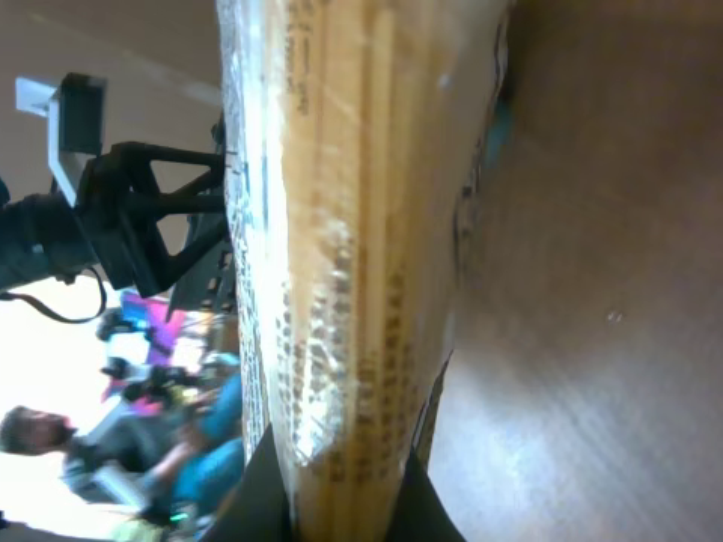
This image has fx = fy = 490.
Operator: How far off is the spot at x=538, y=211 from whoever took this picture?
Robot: The distance between the lens and the spot at x=538, y=211 is 44.5 cm.
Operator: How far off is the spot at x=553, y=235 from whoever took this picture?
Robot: The distance between the lens and the spot at x=553, y=235 is 41.7 cm.
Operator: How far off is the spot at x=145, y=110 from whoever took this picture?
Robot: The distance between the lens and the spot at x=145, y=110 is 79.5 cm.
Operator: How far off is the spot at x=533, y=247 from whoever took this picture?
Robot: The distance between the lens and the spot at x=533, y=247 is 43.5 cm.
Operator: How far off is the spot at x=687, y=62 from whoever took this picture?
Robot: The distance between the lens and the spot at x=687, y=62 is 34.6 cm.
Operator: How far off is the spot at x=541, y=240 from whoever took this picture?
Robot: The distance between the lens and the spot at x=541, y=240 is 42.9 cm.
